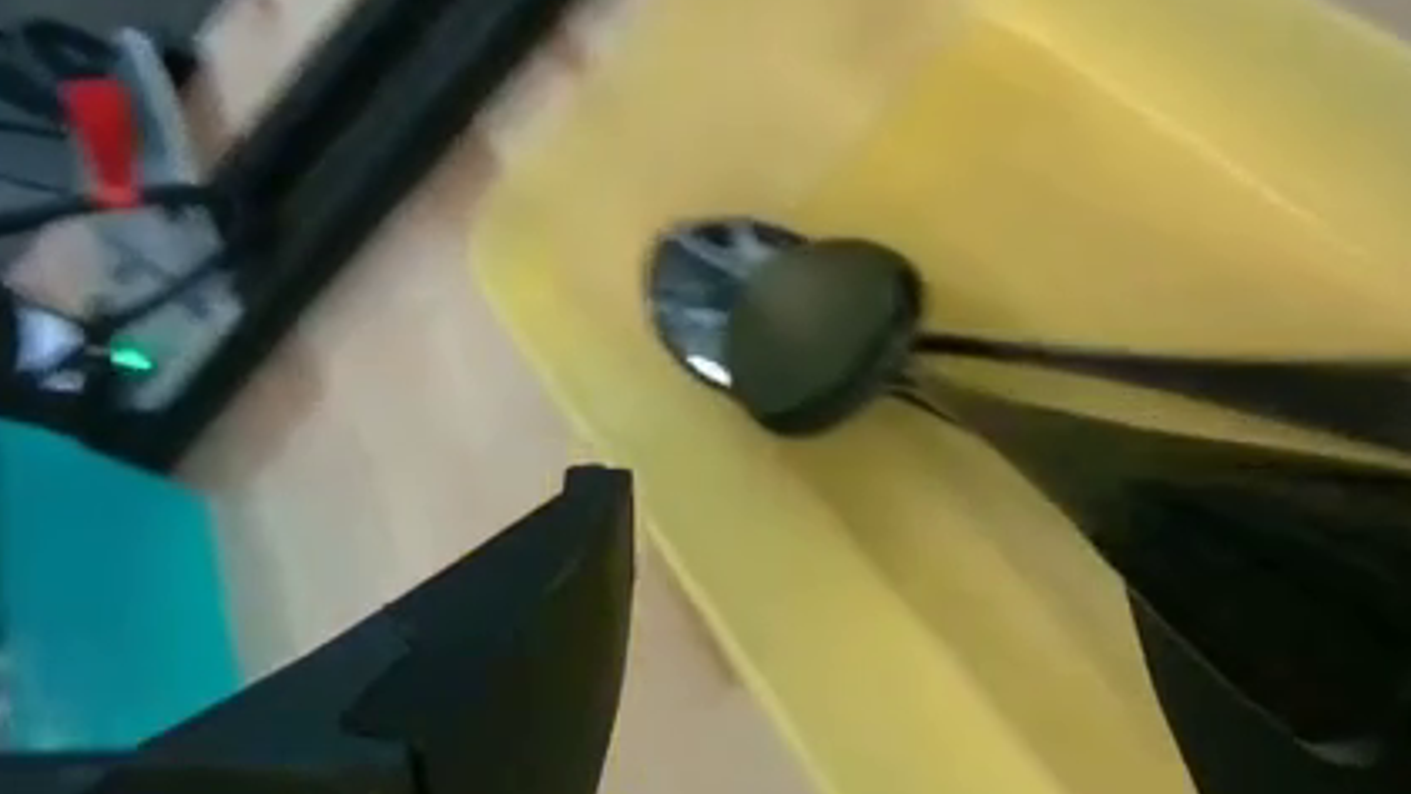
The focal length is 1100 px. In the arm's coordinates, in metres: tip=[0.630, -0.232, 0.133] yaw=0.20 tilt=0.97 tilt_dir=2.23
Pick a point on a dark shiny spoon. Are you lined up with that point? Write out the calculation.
Dark shiny spoon: at (1332, 571)
Going straight down, the gripper lands at: (1195, 685)
Error right in the picture ≈ 0.037 m
Error up in the picture ≈ -0.012 m, after correcting for the viewing angle (in raw pixels, the point is above the landing spot)
Picture right, in the arm's axes = (cos(yaw), sin(yaw)) = (cos(0.20), sin(0.20)) = (0.980, 0.199)
Picture up, in the arm's axes = (-sin(yaw), cos(yaw)) = (-0.199, 0.980)
Move = error right · picture right + error up · picture up = 0.037 · (0.980, 0.199) + (-0.012) · (-0.199, 0.980) = (0.039, -0.004) m
New position = tip + move = (0.630, -0.232) + (0.039, -0.004) = (0.669, -0.236) m
Distance to move = √(0.039² + (-0.004)²) = 0.039 m
Lined up (within 0.02 m)? 0.039 ≥ 0.02, so no
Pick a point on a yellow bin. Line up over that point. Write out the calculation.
Yellow bin: at (953, 65)
Going straight down, the gripper lands at: (1195, 685)
Error right in the picture ≈ -0.030 m
Error up in the picture ≈ 0.142 m
Picture right, in the arm's axes = (cos(yaw), sin(yaw)) = (cos(0.20), sin(0.20)) = (0.980, 0.199)
Picture up, in the arm's axes = (-sin(yaw), cos(yaw)) = (-0.199, 0.980)
Move = error right · picture right + error up · picture up = -0.030 · (0.980, 0.199) + 0.142 · (-0.199, 0.980) = (-0.058, 0.133) m
New position = tip + move = (0.630, -0.232) + (-0.058, 0.133) = (0.572, -0.099) m
Distance to move = √((-0.058)² + 0.133²) = 0.145 m
Already lined up (within 0.02 m)? 0.145 ≥ 0.02, so no
